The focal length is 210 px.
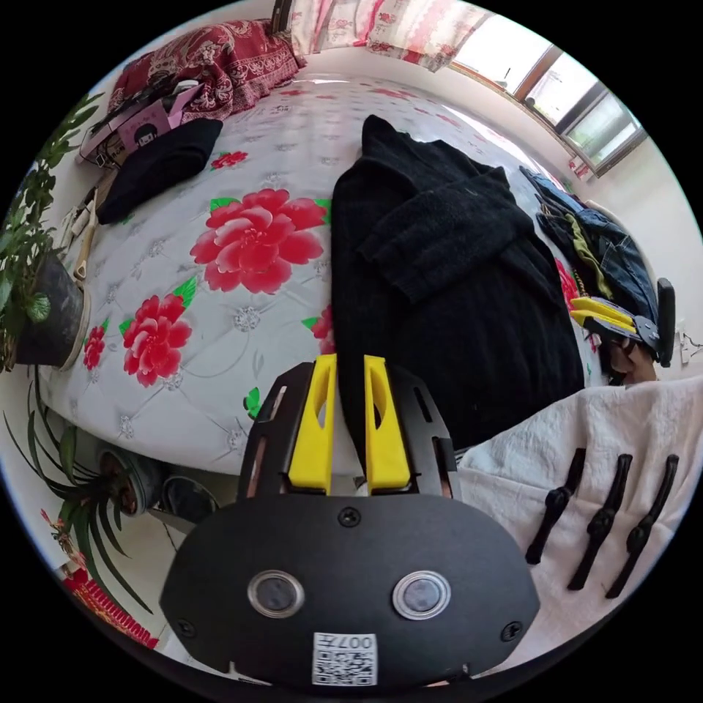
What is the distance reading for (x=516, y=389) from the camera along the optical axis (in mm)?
275

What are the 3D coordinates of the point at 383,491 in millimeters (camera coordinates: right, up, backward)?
(10, -46, -61)

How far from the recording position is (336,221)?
262 mm

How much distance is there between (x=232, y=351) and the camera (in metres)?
0.22

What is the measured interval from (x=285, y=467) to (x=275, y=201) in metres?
0.37

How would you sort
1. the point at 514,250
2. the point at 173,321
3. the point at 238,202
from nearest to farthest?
1. the point at 173,321
2. the point at 238,202
3. the point at 514,250

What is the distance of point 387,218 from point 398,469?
12.47 inches

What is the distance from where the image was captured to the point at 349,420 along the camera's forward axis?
0.23 meters

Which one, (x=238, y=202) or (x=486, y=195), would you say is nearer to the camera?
(x=238, y=202)

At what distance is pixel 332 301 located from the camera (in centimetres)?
25.7

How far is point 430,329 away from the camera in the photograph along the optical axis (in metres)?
0.27

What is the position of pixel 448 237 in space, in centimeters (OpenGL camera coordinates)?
(15.4, 19.2, -27.9)

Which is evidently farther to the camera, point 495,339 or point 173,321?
point 495,339

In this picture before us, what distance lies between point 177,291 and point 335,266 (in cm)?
23.3

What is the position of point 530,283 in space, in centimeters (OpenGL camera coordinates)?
(36.1, 15.0, -30.9)

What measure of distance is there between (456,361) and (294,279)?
246 millimetres

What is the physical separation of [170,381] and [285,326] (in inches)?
6.65

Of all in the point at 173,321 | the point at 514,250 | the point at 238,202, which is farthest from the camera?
the point at 514,250

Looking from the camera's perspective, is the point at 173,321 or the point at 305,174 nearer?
the point at 173,321

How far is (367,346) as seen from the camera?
242mm

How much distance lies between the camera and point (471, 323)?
0.908 ft

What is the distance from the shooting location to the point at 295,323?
0.796 feet

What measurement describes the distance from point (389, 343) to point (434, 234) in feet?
0.63
